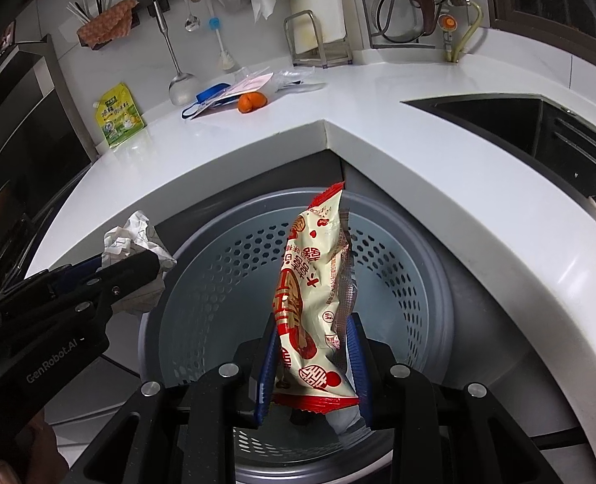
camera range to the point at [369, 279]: 29.0 centimetres
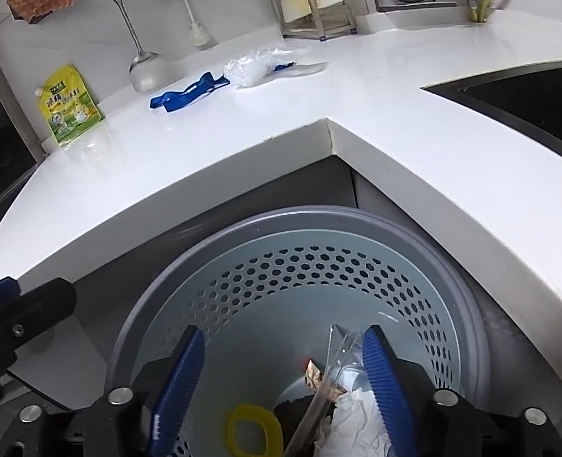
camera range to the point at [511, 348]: 13.9 centimetres
